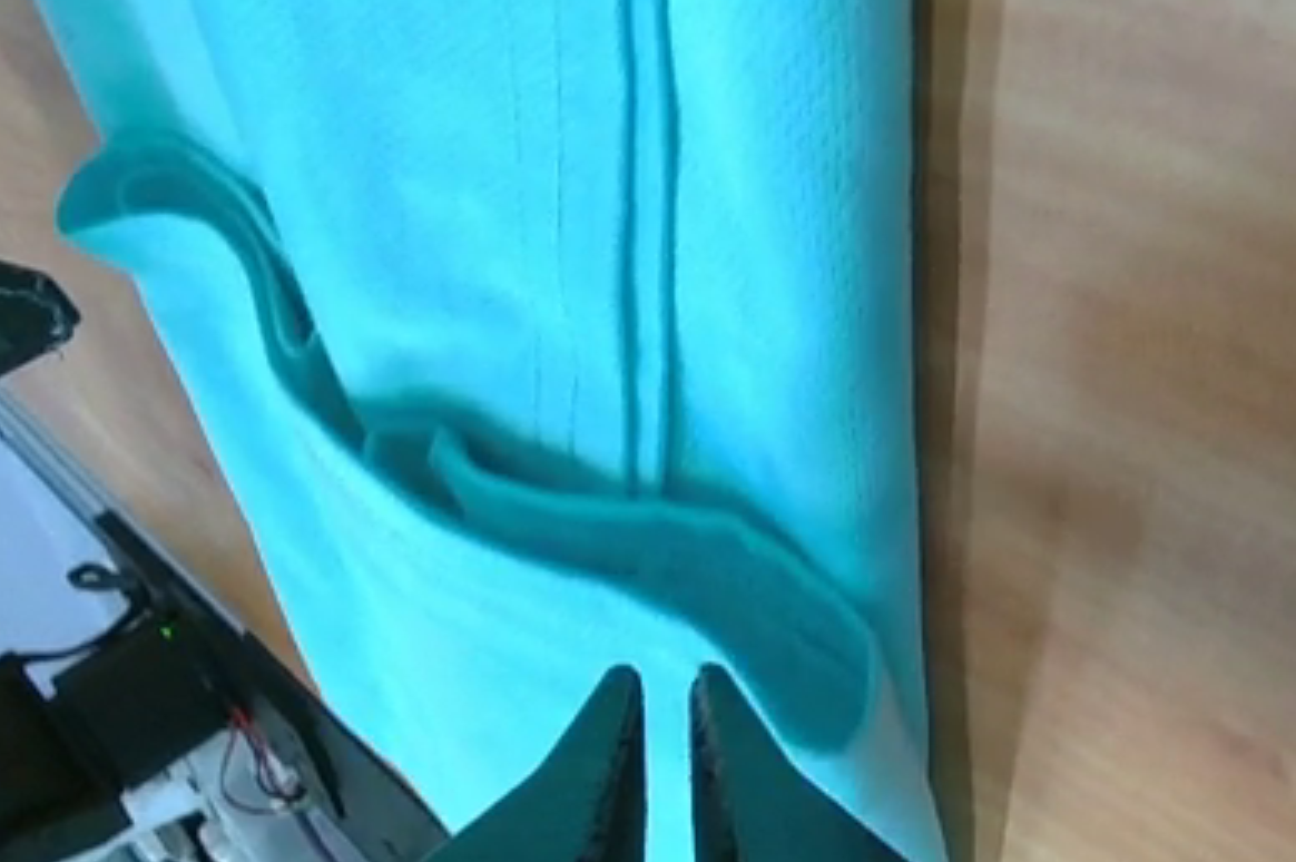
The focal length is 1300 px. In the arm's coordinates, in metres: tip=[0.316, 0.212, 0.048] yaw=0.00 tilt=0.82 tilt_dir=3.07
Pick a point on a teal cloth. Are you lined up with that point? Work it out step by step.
Teal cloth: pixel (482, 45)
Spot straight below the gripper: (810, 585)
Offset right in the image ≈ -0.056 m
Offset up in the image ≈ 0.050 m
Image right, in the arm's axes = (cos(yaw), sin(yaw)) = (cos(0.00), sin(0.00)) = (1.000, 0.000)
Image up, in the arm's axes = (-sin(yaw), cos(yaw)) = (0.000, 1.000)
Move = offset right × image right + offset up × image up = -0.056 × (1.000, 0.000) + 0.050 × (0.000, 1.000) = (-0.056, 0.050) m
New position = tip + move = (0.316, 0.212) + (-0.056, 0.050) = (0.260, 0.262) m
Distance to move = √((-0.056)² + 0.050²) = 0.075 m
Lined up (within 0.02 m)? 0.075 ≥ 0.02, so no
